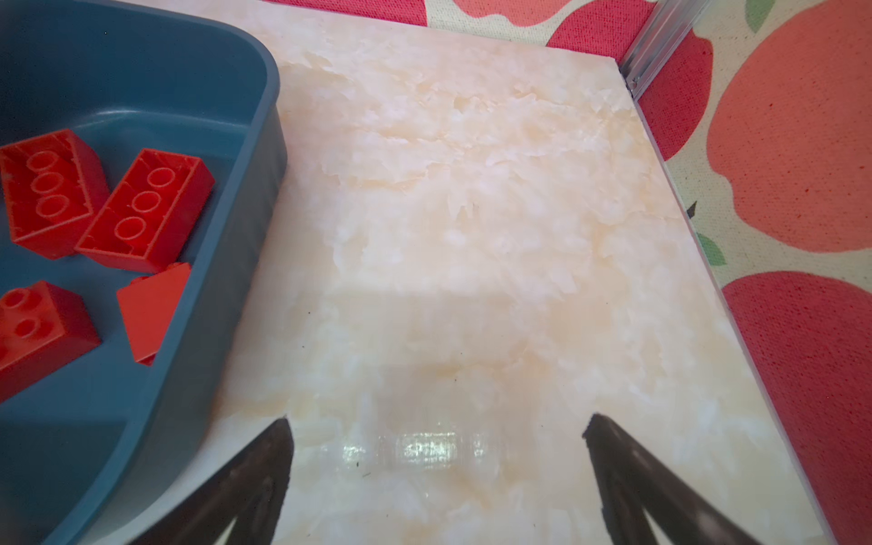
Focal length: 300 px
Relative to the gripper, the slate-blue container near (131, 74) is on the left.
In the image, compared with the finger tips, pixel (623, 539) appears lower.
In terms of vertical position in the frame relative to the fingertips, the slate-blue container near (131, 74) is further up.
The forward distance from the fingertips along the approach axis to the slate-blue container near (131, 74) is 16.3 cm.
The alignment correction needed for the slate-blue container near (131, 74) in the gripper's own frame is 19.4 cm left and 9.9 cm up.
